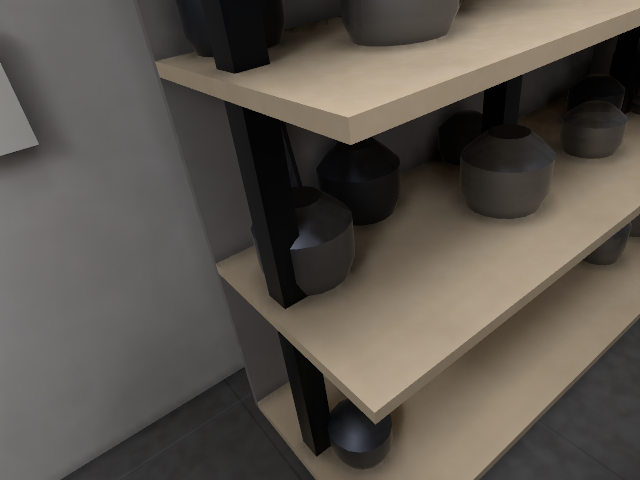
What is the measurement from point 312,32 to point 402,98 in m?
0.487

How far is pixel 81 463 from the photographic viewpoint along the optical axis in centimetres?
131.9

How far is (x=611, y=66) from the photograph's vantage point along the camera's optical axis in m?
1.613

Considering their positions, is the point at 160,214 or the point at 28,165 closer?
the point at 28,165

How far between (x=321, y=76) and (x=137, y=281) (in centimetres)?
84.6

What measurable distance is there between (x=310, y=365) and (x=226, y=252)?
0.322 meters

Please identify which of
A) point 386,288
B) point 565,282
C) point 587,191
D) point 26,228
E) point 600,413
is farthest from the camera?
point 565,282

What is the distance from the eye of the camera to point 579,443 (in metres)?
1.204

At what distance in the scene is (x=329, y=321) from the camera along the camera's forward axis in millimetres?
863

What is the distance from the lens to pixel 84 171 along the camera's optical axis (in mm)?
1032

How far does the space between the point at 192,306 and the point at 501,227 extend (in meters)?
0.866

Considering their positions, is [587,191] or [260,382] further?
[260,382]

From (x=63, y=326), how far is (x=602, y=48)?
1.971 metres

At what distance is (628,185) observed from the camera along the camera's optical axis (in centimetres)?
114.1

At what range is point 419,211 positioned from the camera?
1.156 metres

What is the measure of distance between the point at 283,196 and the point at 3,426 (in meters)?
0.958

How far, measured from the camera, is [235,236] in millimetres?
1075

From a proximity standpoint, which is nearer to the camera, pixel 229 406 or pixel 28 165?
pixel 28 165

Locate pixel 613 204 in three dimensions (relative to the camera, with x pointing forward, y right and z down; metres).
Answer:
(1.078, 0.684, -0.083)

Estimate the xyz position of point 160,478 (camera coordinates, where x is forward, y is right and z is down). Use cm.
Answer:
(126.3, -43.6, 65.2)

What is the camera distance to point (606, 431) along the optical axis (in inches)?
48.14

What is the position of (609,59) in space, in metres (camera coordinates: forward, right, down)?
(1.680, 1.052, -0.656)

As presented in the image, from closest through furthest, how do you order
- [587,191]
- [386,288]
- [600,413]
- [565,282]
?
[386,288] → [587,191] → [600,413] → [565,282]
